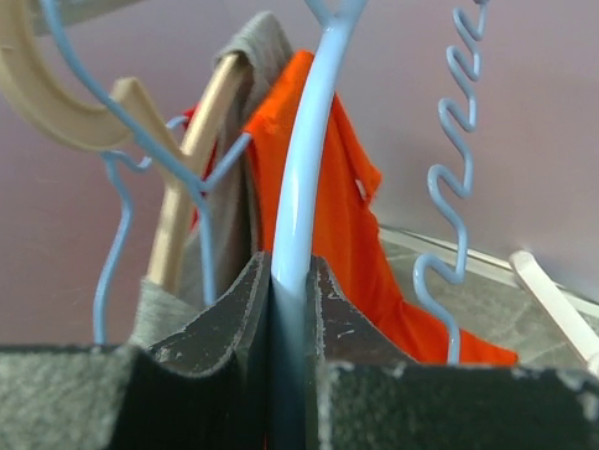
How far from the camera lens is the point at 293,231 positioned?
131 mm

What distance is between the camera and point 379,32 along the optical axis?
1.721ft

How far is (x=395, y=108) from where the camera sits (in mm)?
593

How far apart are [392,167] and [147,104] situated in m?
0.525

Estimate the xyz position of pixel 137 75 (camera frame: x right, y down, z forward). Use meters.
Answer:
(-0.173, -0.161, 0.519)

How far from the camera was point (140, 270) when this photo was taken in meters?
0.612

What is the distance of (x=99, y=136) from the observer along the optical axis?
16.3cm

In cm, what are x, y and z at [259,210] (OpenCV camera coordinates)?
(-2.2, -0.9, 27.5)

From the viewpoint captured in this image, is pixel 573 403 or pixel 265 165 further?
pixel 265 165

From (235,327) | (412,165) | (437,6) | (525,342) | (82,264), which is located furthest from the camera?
(412,165)

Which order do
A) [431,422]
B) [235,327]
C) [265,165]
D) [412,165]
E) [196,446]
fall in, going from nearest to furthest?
1. [431,422]
2. [196,446]
3. [235,327]
4. [265,165]
5. [412,165]

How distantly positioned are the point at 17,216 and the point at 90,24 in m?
0.197

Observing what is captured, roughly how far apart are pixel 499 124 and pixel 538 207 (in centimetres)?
12.2

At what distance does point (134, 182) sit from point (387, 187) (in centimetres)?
35.7

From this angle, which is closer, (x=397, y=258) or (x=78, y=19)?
(x=78, y=19)

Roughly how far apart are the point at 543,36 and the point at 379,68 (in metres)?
0.192

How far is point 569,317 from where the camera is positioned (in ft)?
1.876

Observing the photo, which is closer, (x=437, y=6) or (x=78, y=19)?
(x=78, y=19)

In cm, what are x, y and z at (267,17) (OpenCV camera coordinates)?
(-2.2, -14.5, 33.4)

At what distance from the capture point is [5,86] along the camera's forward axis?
131 millimetres

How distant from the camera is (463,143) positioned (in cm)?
56.2

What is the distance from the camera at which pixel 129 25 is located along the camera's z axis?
0.492 m

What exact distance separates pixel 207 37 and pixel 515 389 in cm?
60.8
